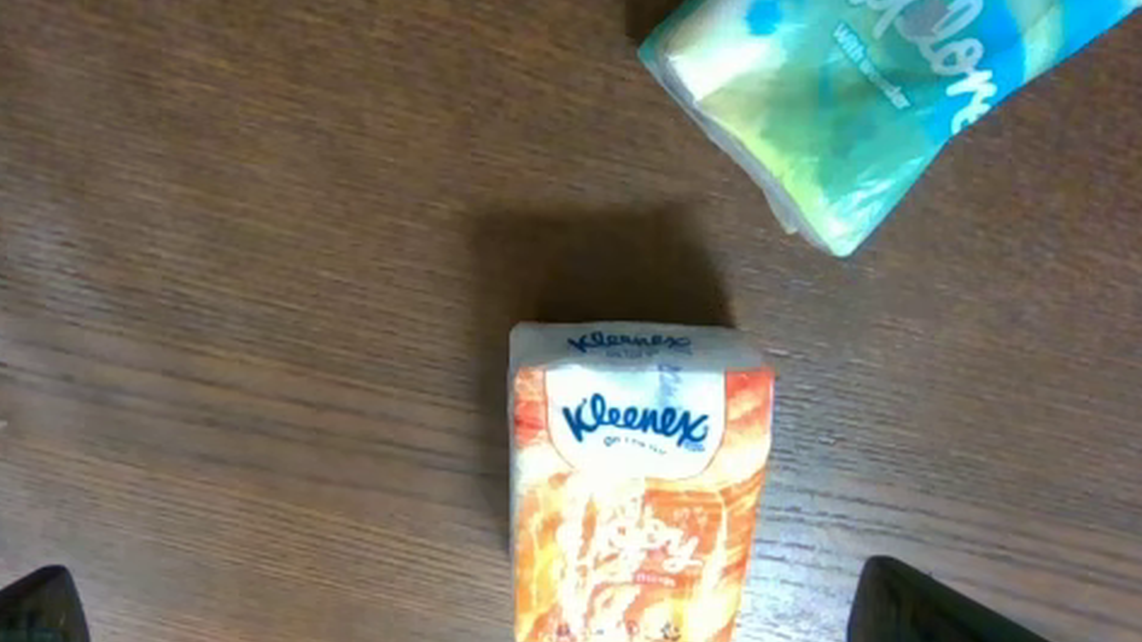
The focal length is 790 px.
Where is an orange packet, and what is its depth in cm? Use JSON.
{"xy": [641, 397], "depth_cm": 15.5}
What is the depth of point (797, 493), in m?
0.197
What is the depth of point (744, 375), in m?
0.153
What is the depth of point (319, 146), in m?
0.167
